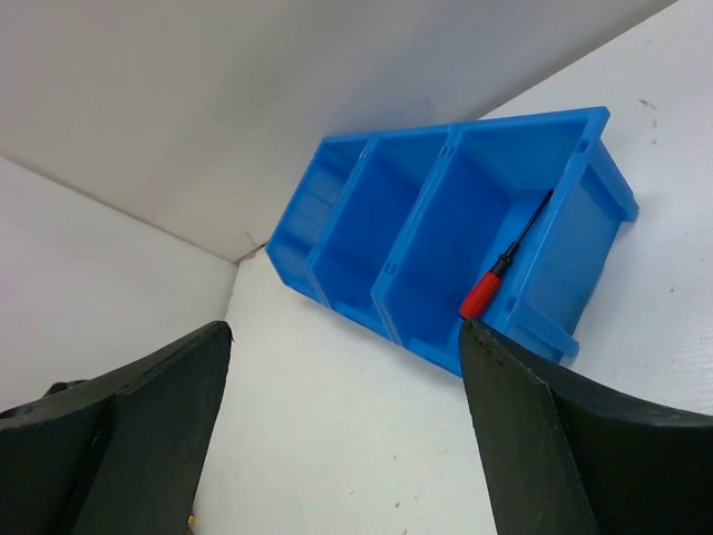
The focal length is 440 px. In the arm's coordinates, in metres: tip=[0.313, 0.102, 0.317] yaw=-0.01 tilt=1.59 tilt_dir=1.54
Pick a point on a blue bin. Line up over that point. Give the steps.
Blue bin: pixel (437, 200)
Spot straight below the gripper: (653, 491)
Gap right in the image ≈ -0.056 m
Gap up in the image ≈ 0.258 m
Image right, in the arm's axes = (cos(yaw), sin(yaw)) = (cos(-0.01), sin(-0.01)) = (1.000, -0.010)
Image up, in the arm's axes = (-sin(yaw), cos(yaw)) = (0.010, 1.000)
Move = gap right × image right + gap up × image up = -0.056 × (1.000, -0.010) + 0.258 × (0.010, 1.000) = (-0.053, 0.259) m
Target = tip + move = (0.313, 0.102) + (-0.053, 0.259) = (0.260, 0.361) m
Distance to move = √((-0.053)² + 0.259²) = 0.264 m
Lined up already (within 0.02 m)? 0.264 ≥ 0.02, so no
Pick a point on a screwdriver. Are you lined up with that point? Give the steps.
Screwdriver: pixel (476, 301)
Spot straight below the gripper: (653, 491)
Gap right in the image ≈ -0.081 m
Gap up in the image ≈ 0.189 m
Image right, in the arm's axes = (cos(yaw), sin(yaw)) = (cos(-0.01), sin(-0.01)) = (1.000, -0.010)
Image up, in the arm's axes = (-sin(yaw), cos(yaw)) = (0.010, 1.000)
Move = gap right × image right + gap up × image up = -0.081 × (1.000, -0.010) + 0.189 × (0.010, 1.000) = (-0.079, 0.190) m
Target = tip + move = (0.313, 0.102) + (-0.079, 0.190) = (0.234, 0.292) m
Distance to move = √((-0.079)² + 0.190²) = 0.206 m
Lined up (within 0.02 m)? 0.206 ≥ 0.02, so no
